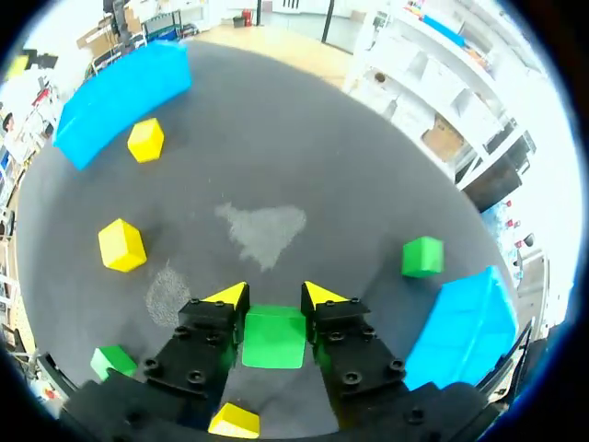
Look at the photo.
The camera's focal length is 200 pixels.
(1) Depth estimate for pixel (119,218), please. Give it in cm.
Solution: 14.6 centimeters
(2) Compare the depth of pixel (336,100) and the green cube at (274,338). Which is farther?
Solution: Pixel (336,100)
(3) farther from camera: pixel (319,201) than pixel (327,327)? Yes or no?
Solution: Yes
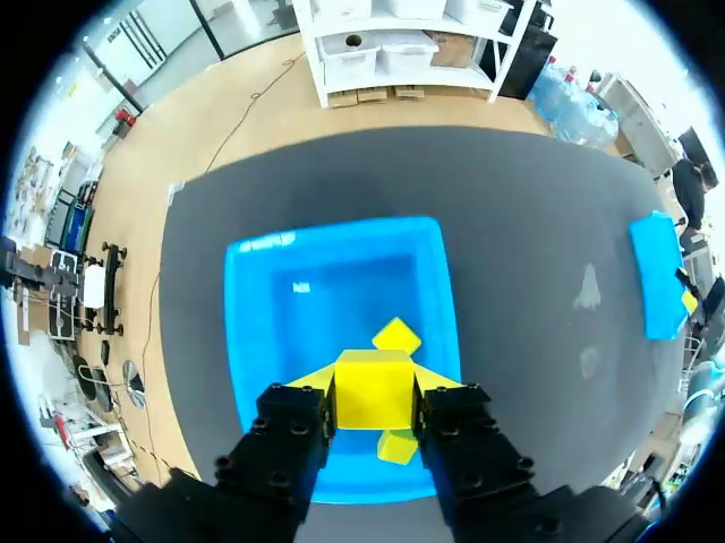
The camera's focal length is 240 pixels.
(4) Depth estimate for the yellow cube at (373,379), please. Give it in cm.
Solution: 9.9 centimeters
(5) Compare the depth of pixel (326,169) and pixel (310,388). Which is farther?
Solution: Pixel (326,169)
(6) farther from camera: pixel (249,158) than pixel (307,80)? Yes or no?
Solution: No
